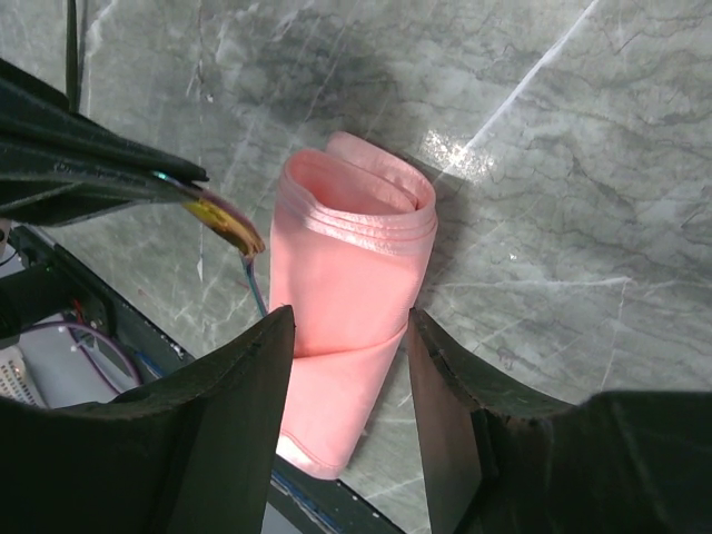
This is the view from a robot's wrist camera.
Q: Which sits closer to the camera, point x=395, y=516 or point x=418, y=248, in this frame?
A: point x=418, y=248
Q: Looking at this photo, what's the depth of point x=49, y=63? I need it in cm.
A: 36.2
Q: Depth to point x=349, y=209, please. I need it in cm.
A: 20.1
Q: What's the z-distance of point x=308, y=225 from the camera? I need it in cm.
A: 20.1
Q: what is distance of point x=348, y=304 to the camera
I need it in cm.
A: 23.2
